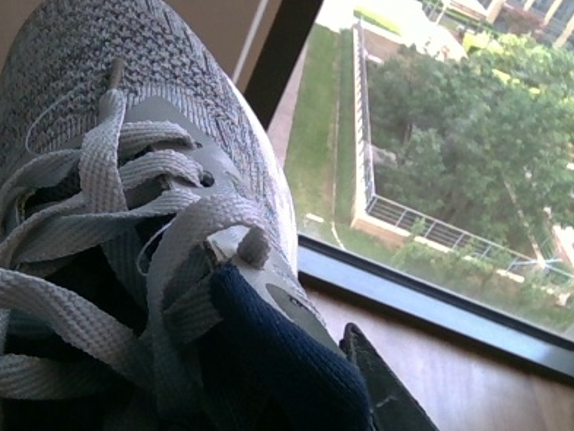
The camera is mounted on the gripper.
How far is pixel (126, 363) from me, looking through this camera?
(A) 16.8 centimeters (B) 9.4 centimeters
B

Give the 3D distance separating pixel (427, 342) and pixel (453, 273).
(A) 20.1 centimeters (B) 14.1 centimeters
B

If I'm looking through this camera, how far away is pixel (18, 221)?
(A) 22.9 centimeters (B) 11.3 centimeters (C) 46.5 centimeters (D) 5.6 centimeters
B

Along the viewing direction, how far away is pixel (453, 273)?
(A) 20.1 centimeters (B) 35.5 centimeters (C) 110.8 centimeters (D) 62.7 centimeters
C

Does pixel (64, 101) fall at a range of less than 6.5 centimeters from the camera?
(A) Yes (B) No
B

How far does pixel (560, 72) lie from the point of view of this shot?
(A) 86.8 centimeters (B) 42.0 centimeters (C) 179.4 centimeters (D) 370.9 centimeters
A

